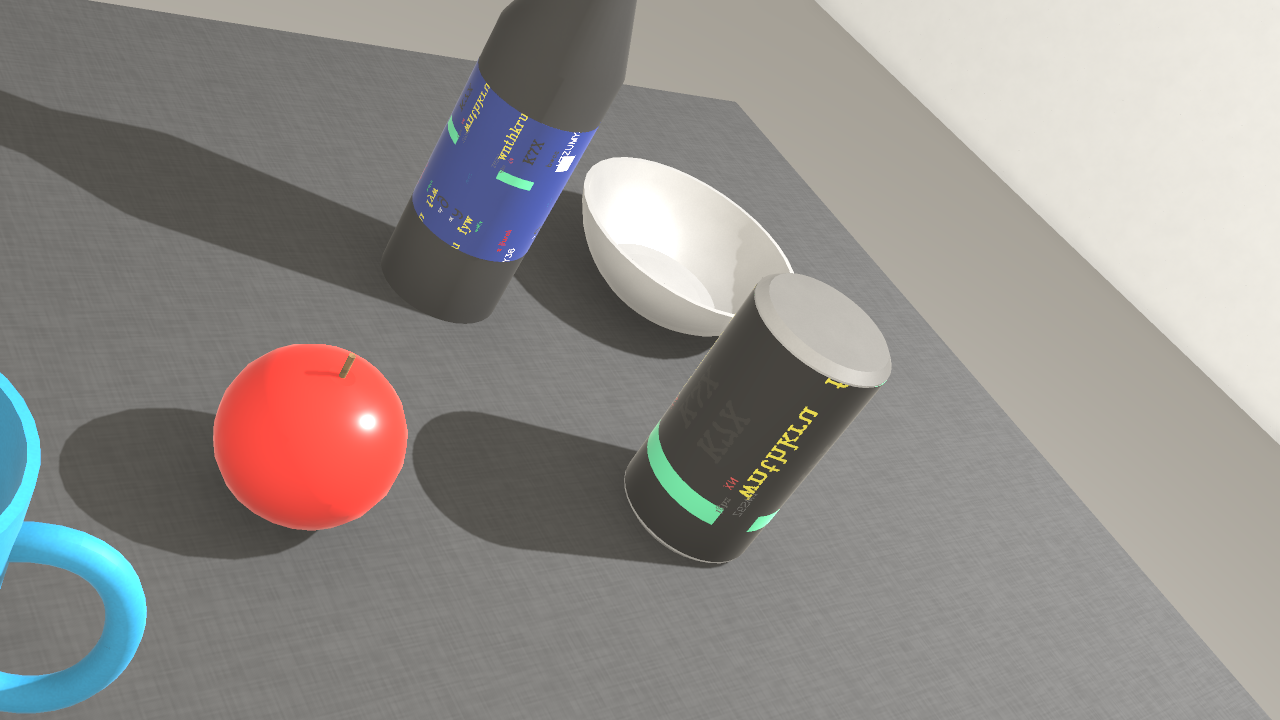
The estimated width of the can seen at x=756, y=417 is 6.4 centimeters.
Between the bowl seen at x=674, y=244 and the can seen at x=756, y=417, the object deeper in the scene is the bowl.
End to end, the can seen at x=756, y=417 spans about 13.2 centimeters.
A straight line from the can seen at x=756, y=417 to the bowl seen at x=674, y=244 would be 25.2 centimeters long.
